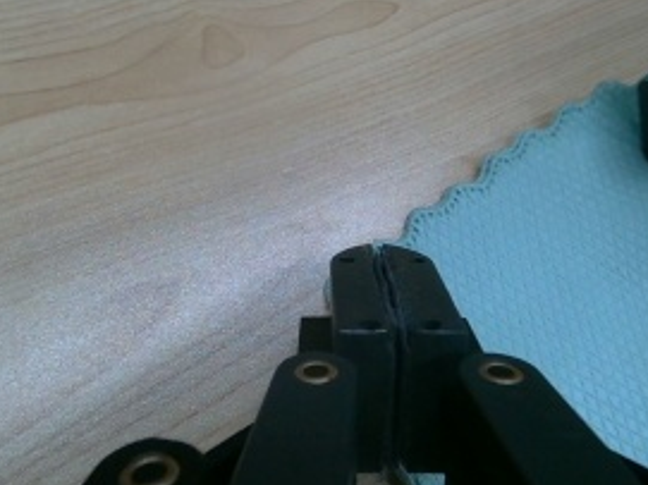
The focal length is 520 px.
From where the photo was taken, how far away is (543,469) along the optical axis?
0.05 m

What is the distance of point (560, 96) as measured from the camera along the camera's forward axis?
158mm

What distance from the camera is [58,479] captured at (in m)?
0.09

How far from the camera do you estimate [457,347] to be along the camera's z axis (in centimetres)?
7.5

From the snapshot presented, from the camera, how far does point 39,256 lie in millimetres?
105

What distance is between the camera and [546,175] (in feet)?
0.42

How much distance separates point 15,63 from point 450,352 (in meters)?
0.12

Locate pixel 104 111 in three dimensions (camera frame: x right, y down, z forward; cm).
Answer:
(-5.2, -3.1, 12.3)

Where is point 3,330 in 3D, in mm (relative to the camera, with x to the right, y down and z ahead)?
(-61, 17, 97)

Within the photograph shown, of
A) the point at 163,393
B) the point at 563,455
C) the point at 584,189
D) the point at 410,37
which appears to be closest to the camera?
the point at 563,455

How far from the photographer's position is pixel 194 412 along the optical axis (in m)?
0.10

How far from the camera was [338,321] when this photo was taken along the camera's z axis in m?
0.08

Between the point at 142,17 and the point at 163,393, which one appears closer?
the point at 163,393

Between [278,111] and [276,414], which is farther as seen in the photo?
[278,111]

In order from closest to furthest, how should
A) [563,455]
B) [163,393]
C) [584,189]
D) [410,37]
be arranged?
[563,455]
[163,393]
[584,189]
[410,37]

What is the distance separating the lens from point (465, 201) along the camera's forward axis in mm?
116

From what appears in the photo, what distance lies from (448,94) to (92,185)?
98 mm

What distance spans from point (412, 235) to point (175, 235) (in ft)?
0.17

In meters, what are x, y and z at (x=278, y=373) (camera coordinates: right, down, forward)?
(-0.006, 0.018, 0.071)

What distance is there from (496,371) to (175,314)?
64 millimetres

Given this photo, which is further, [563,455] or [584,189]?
[584,189]

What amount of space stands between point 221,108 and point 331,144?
29 millimetres

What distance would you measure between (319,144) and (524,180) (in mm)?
51
